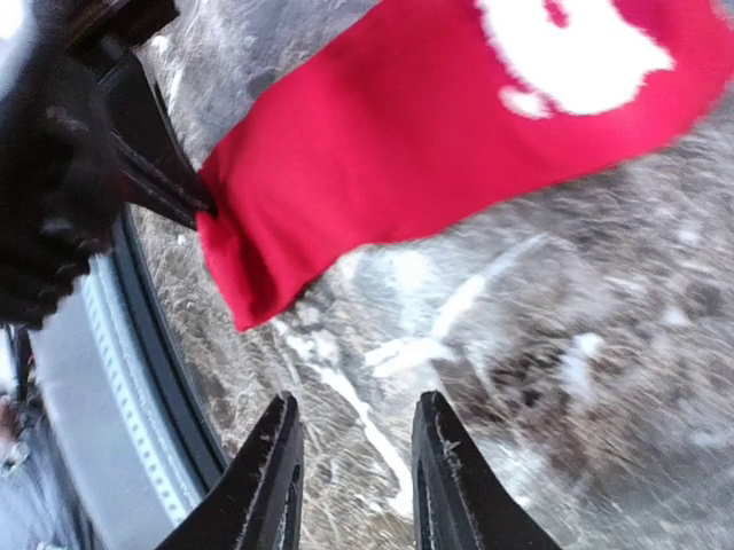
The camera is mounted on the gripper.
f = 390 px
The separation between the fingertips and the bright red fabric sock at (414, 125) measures 8.1 cm.
